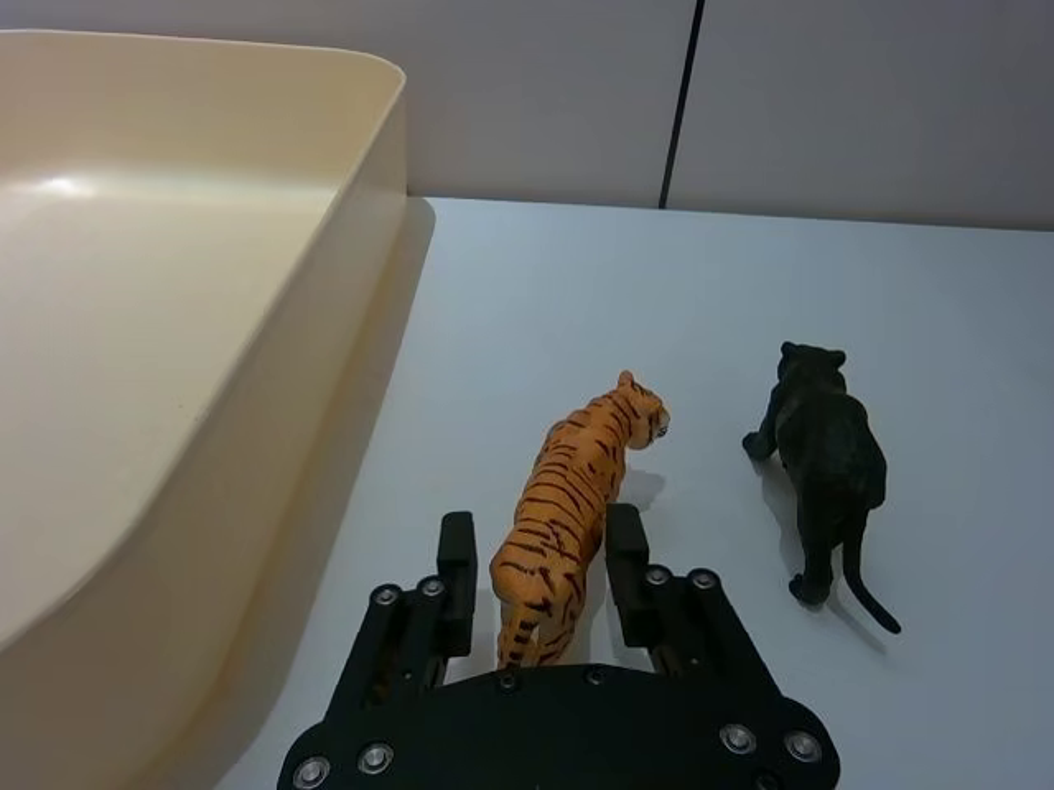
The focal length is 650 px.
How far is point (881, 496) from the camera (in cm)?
18.1
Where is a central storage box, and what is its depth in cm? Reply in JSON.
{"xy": [249, 297], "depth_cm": 31.8}
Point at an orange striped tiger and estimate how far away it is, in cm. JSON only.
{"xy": [568, 492], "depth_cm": 16.9}
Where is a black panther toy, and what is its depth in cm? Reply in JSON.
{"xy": [825, 455], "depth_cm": 18.5}
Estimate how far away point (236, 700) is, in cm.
18.8
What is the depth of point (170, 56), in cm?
34.4
